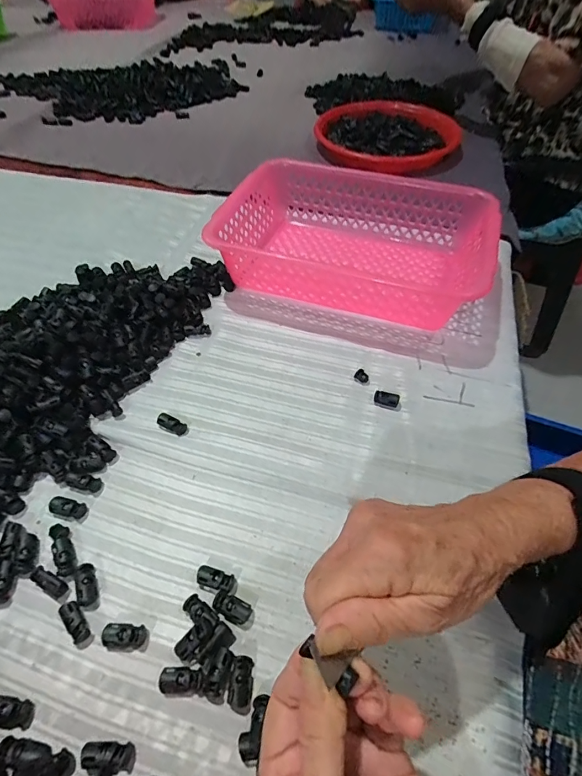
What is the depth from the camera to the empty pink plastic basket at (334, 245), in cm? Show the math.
Edge pixels: (207, 223), (497, 270)
True size parallel to the image plane ≈ 33.7 cm
Size in pixels = √((497 - 207)² + (270 - 223)²) = 294 px
Focal length ≈ 420 px
Depth = focal length · true size / size in pixels = 420 · 33.7 / 294 = 48.1 cm
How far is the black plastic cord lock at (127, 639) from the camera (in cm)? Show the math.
Edge pixels: (101, 635), (147, 638)
True size parallel to the image plane ≈ 3.1 cm
Size in pixels = √((147 - 101)² + (638 - 635)²) = 46 px
Depth = focal length · true size / size in pixels = 420 · 3.1 / 46 = 28.3 cm
